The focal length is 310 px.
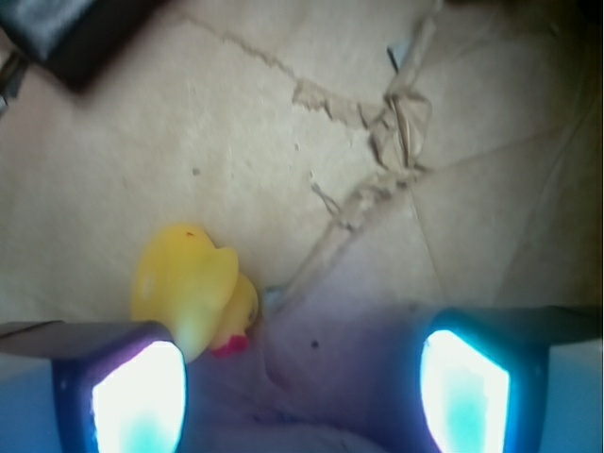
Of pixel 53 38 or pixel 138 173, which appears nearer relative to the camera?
pixel 53 38

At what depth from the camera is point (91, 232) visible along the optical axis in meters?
0.100

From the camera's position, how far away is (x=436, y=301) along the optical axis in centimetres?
9.8

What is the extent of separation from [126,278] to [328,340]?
2.69 inches

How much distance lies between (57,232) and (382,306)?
10.9cm

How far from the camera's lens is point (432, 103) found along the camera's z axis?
0.103 meters

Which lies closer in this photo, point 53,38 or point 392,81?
point 53,38

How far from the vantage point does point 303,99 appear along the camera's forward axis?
10.4 cm

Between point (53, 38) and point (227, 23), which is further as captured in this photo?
point (227, 23)

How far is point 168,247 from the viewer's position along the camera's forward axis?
0.087 meters

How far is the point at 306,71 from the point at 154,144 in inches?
2.22

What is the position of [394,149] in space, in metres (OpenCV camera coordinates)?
(0.036, -0.027, 0.103)

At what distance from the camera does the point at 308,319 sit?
0.324 feet

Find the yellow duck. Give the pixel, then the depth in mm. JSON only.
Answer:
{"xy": [193, 288], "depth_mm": 84}

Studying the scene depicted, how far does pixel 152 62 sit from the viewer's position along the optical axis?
0.100 metres

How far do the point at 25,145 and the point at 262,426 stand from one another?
0.122m

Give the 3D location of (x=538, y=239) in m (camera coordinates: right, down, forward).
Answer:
(0.083, 0.003, 0.098)

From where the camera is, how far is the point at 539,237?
0.098 m
